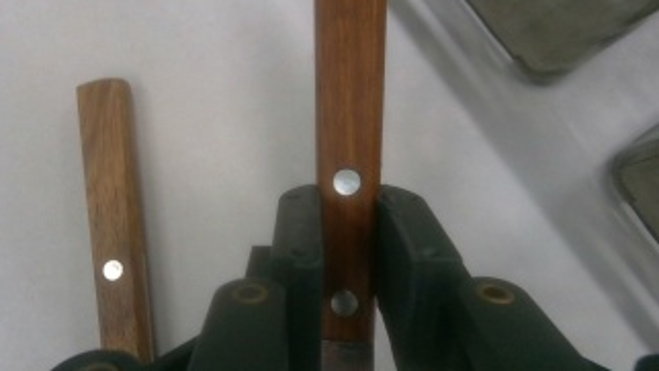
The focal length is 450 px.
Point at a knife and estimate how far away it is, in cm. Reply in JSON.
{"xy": [348, 76], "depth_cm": 8.1}
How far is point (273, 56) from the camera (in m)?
0.154
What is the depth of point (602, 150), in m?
0.148
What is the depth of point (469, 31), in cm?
15.4
